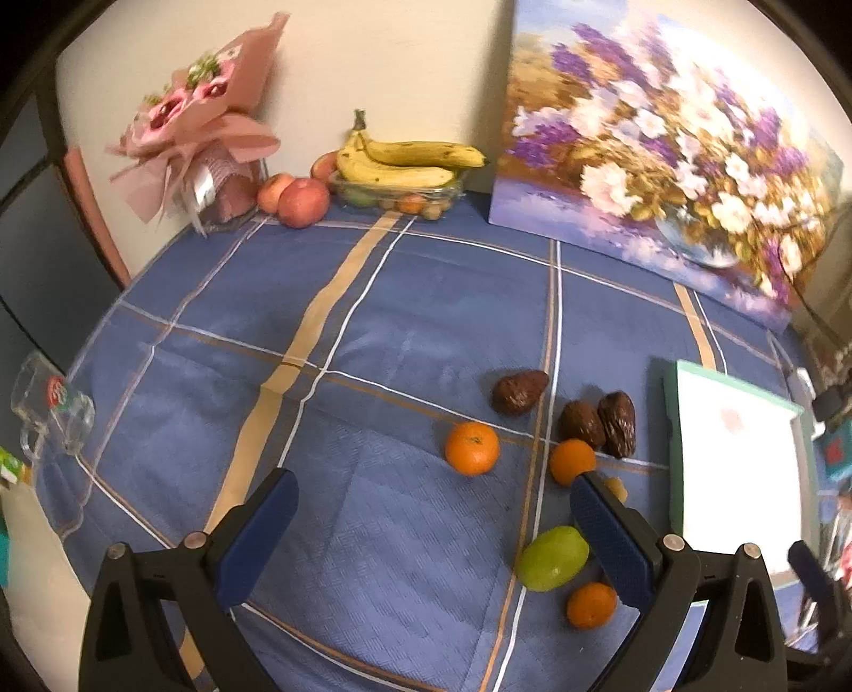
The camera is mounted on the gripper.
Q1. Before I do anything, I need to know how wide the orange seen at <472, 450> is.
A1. The orange seen at <472, 450> has a width of 3.8 cm.

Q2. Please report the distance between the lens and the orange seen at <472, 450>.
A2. The camera's distance to the orange seen at <472, 450> comes out to 21.6 cm.

